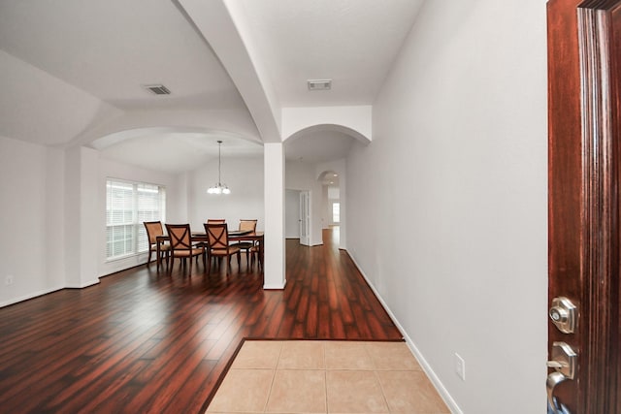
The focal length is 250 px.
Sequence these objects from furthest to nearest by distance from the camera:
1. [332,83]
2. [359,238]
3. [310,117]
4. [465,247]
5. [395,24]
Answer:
[359,238], [310,117], [332,83], [395,24], [465,247]

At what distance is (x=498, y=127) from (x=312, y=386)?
1.96 m

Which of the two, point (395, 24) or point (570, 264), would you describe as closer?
point (570, 264)

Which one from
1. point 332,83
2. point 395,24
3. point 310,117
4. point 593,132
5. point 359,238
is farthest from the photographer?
point 359,238

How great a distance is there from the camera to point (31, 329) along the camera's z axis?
105 inches

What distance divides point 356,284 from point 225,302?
6.76ft

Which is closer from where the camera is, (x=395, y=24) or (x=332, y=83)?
(x=395, y=24)

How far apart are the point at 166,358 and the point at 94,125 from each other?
3757 millimetres

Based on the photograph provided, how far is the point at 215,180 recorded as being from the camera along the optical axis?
25.0 feet

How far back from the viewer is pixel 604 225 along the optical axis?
1.90 feet

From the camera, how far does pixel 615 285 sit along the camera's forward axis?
575mm

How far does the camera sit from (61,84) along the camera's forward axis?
2.98 meters

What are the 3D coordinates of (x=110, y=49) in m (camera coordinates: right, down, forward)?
(-1.89, -1.48, 2.35)

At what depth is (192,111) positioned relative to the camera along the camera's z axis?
3865mm

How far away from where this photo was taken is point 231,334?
100 inches

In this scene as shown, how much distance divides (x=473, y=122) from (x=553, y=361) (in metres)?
1.08

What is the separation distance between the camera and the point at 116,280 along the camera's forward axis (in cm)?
453

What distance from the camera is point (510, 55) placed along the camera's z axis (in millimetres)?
1050

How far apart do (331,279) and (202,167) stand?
5.43 metres

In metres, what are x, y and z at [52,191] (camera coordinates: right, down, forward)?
(-4.08, -0.25, 3.96)

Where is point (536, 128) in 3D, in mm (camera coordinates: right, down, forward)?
(833, -290, 923)

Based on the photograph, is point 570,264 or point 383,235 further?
point 383,235

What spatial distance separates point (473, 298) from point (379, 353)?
1206 mm
